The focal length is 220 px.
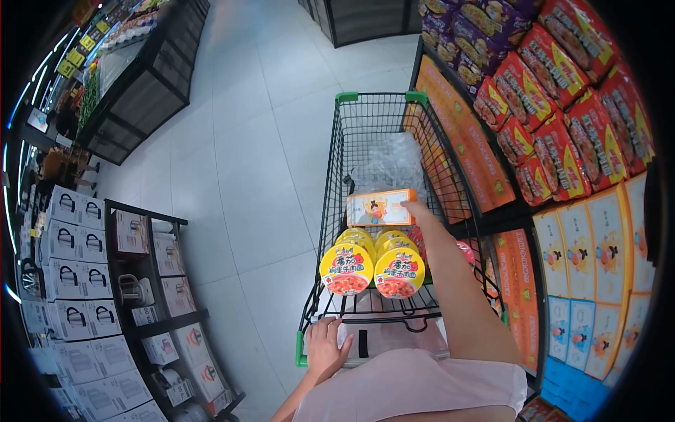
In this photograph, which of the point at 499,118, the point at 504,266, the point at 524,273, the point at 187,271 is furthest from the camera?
the point at 187,271

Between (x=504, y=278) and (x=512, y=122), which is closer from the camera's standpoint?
(x=512, y=122)

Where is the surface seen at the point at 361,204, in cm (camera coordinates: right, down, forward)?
(10.7, -2.6, 80.3)

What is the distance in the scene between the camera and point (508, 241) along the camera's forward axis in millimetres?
630

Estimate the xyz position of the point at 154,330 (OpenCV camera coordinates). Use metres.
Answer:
(-1.089, 0.733, 0.833)

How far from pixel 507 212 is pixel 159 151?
310.3 cm

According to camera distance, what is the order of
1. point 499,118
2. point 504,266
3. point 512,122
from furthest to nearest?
point 504,266
point 499,118
point 512,122

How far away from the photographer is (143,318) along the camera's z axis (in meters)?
0.81

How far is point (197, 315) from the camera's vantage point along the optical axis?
1.29 metres

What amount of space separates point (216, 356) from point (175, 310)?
0.54 meters

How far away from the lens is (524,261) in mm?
548

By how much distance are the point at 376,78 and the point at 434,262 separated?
1711mm

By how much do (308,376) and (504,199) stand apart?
2.667 feet

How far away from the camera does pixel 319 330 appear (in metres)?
0.40

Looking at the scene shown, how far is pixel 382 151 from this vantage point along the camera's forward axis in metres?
0.96

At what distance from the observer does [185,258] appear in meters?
1.51

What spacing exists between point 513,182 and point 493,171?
0.11 meters

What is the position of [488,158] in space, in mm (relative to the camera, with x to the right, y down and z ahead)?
(563, -192, 618)

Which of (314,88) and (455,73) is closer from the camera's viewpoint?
(455,73)

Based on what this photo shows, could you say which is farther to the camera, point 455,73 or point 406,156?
point 406,156

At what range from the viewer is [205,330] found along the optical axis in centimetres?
129.1

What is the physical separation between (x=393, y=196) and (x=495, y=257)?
575 millimetres

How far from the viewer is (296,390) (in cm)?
33.5
